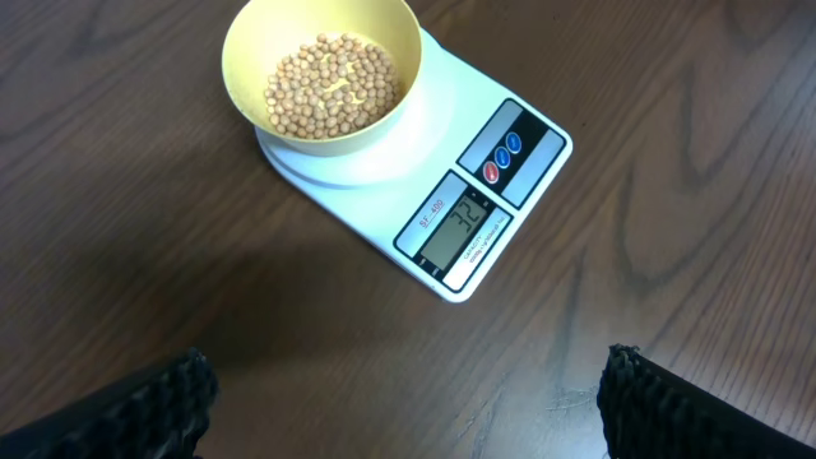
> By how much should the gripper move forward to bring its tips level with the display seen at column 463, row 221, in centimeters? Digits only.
18.3
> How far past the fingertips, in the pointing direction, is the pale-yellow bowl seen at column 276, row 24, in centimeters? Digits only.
23.0
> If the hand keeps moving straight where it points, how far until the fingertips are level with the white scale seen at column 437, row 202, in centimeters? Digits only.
19.0
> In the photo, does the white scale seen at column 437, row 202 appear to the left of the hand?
nope
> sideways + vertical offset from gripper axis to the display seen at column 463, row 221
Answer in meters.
0.036 to the right, then 0.046 down
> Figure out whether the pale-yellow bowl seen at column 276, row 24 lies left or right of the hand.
left
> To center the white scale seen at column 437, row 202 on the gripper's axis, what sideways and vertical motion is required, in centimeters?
1.9 to the right, then 3.5 down
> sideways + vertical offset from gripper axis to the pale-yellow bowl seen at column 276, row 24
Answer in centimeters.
8.8 to the left, then 7.4 up
